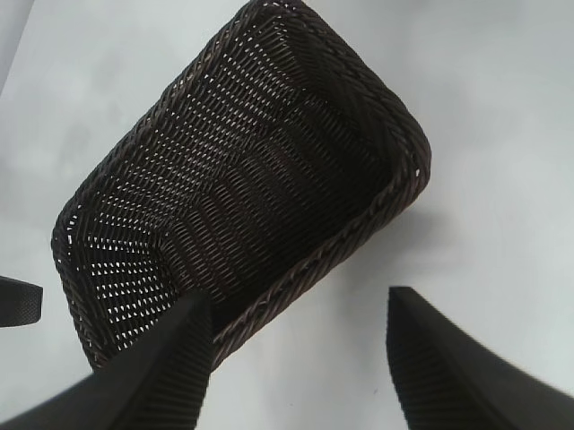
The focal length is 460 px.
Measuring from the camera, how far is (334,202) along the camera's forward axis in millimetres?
350

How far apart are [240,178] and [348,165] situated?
0.319 ft

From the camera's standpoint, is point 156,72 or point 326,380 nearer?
point 326,380

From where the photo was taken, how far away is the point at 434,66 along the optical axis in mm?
351

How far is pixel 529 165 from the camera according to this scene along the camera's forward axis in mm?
305

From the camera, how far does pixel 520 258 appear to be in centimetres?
29.5

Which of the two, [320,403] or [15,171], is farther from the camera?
[15,171]

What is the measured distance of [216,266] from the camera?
387 mm

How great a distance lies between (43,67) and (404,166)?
0.526 metres

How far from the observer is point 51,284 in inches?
19.62

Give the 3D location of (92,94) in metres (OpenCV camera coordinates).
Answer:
(-0.225, -0.126, 0.530)

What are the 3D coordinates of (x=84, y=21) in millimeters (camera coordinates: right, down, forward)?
(-251, -226, 569)

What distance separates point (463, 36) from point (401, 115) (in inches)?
5.39

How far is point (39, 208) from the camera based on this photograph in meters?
0.527

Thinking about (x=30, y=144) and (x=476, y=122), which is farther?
(x=30, y=144)

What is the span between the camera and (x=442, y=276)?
0.312 m

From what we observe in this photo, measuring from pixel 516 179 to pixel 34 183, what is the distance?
0.505 m

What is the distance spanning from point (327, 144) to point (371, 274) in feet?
0.353

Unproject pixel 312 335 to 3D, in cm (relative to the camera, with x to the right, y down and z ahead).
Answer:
(1.7, 9.7, 34.3)

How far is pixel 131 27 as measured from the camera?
1.725ft

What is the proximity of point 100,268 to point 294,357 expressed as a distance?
163 millimetres
